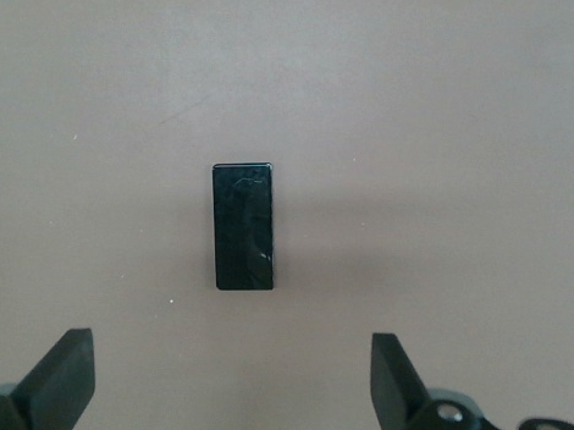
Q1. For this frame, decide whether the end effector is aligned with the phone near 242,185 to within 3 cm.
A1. yes

